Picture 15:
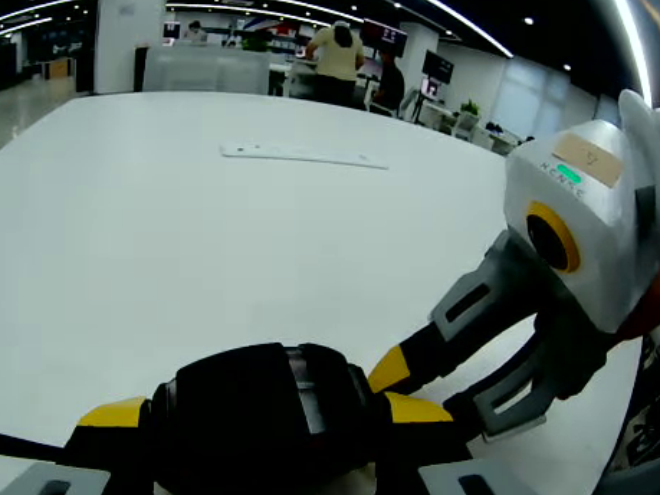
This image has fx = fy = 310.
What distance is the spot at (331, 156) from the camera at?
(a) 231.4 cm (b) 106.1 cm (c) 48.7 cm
(c) 48.7 cm
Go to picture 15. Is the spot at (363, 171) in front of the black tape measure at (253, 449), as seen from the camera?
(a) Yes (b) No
(b) No
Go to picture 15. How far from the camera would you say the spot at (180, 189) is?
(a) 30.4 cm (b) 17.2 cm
(a) 30.4 cm
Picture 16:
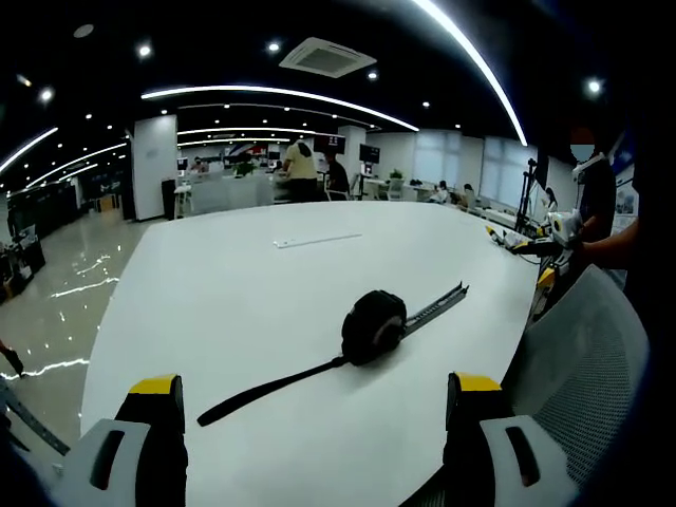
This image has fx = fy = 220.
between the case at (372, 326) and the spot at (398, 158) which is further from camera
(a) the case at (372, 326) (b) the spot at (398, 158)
(b) the spot at (398, 158)
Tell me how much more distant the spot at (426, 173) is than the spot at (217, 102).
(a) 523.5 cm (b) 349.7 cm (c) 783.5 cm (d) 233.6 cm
(d) 233.6 cm
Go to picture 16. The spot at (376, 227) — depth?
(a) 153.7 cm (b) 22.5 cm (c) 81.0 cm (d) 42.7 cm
(c) 81.0 cm
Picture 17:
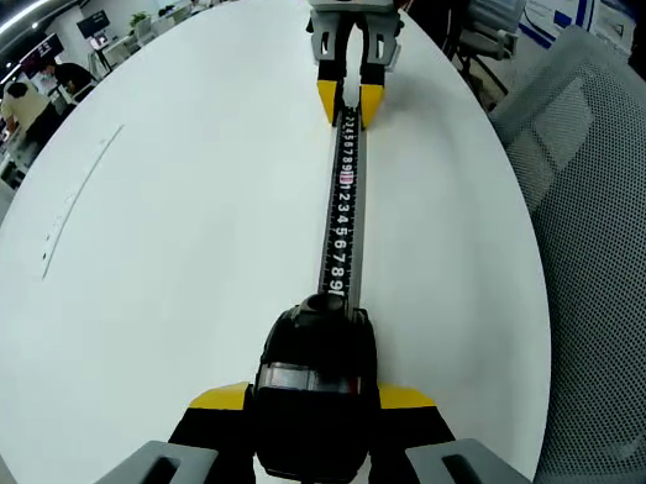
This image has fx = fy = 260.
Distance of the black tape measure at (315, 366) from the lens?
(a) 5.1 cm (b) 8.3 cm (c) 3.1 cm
(b) 8.3 cm
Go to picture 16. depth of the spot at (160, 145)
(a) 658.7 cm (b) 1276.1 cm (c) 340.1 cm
(c) 340.1 cm
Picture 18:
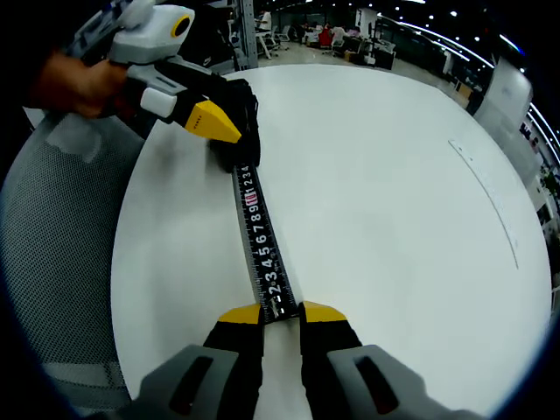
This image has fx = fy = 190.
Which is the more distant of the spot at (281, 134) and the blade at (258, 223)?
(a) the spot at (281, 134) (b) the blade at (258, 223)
(a) the spot at (281, 134)
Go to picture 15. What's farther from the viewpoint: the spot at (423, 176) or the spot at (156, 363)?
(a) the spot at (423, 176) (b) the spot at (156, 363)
(a) the spot at (423, 176)
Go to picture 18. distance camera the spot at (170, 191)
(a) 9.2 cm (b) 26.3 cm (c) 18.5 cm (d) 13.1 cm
(c) 18.5 cm
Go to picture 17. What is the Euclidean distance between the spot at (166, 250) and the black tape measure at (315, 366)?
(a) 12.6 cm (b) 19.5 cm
(b) 19.5 cm
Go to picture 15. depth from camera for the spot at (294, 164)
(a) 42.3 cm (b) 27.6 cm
(a) 42.3 cm
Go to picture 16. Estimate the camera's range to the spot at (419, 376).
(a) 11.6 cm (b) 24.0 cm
(b) 24.0 cm
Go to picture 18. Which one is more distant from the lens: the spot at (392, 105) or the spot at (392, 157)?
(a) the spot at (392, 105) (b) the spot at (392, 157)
(a) the spot at (392, 105)
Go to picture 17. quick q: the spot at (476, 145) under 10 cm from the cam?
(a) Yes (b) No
(b) No
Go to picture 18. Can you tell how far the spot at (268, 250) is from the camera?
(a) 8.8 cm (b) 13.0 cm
(b) 13.0 cm
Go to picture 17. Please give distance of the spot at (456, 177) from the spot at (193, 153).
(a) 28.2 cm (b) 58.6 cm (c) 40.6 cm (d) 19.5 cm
(a) 28.2 cm
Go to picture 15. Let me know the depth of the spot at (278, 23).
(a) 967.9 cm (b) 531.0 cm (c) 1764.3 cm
(b) 531.0 cm
